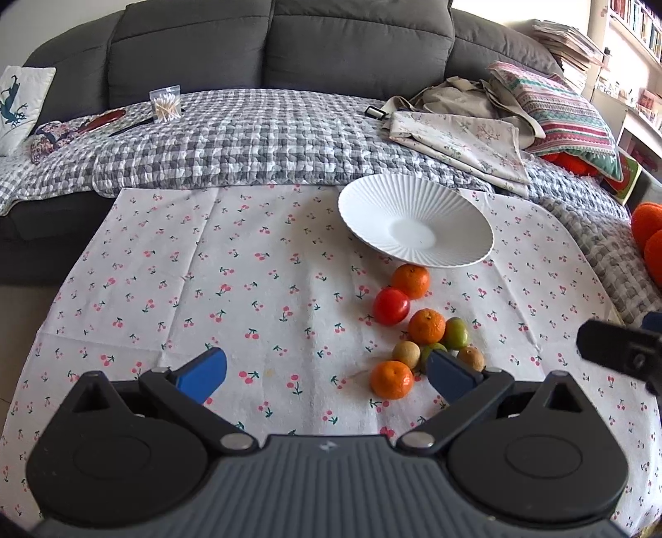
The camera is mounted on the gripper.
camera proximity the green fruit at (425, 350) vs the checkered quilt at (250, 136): The green fruit.
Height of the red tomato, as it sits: 0.024 m.
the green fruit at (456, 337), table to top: 0.021 m.
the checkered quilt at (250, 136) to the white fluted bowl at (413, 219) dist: 0.306 m.
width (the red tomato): 0.036 m.
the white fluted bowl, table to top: 0.034 m.
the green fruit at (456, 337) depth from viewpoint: 0.282 m.
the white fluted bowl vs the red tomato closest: The red tomato.
